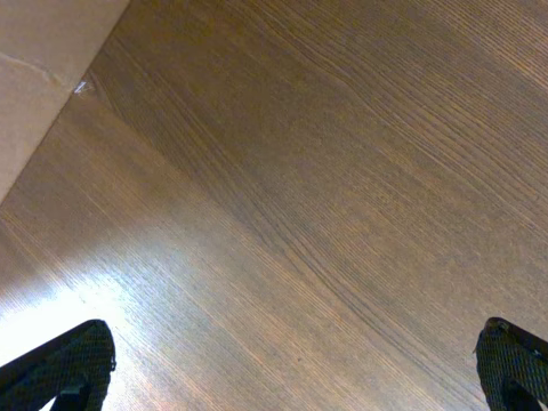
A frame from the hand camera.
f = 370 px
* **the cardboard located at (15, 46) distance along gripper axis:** 0.32 metres
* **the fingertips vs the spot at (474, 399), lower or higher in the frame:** Higher
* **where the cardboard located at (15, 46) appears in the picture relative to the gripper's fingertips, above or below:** Above
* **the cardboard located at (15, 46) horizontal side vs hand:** Left
